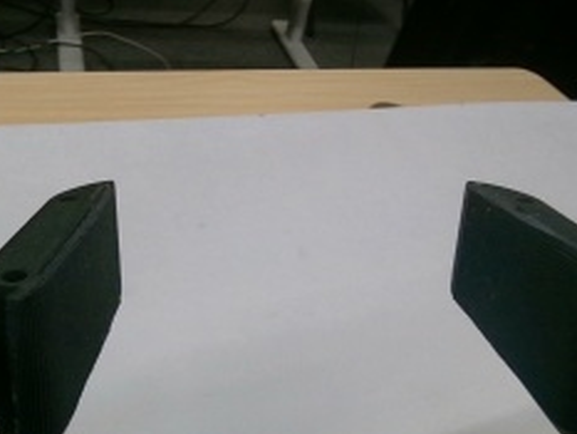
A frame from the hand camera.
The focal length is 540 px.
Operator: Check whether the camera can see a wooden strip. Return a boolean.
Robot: True
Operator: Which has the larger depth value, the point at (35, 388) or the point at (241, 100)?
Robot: The point at (241, 100).
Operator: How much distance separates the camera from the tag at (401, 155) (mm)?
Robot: Not visible.
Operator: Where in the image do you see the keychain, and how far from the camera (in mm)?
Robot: No keychain visible.
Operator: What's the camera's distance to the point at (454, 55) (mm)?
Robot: Approximately 1387 millimeters.
